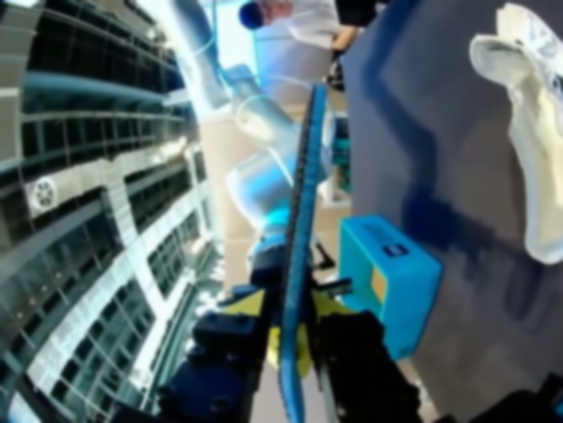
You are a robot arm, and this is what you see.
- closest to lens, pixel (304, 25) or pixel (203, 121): Pixel (304, 25)
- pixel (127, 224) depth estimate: 3.89 meters
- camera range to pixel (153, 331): 4.10 meters
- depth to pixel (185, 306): 5.68 meters
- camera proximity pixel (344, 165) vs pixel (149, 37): Pixel (344, 165)
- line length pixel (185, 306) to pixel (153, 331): 1.61 meters
